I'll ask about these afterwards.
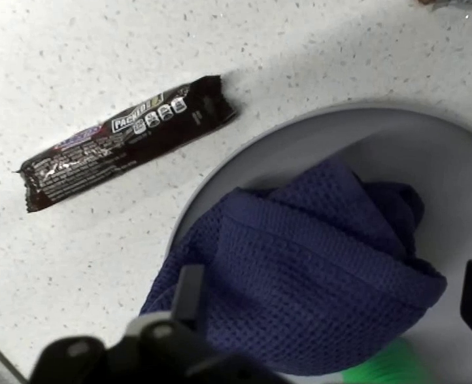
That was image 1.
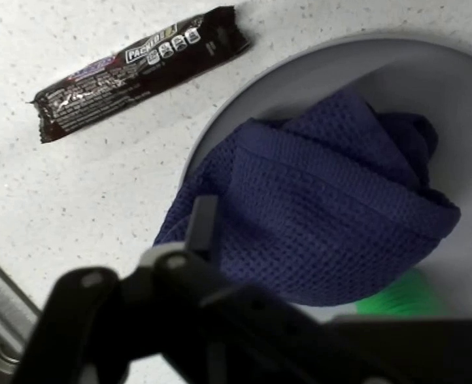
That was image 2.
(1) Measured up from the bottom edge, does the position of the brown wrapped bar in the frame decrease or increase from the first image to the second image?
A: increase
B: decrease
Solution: A
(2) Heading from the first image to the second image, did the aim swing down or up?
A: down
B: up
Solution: A
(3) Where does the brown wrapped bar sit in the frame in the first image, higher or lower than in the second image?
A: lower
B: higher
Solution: A
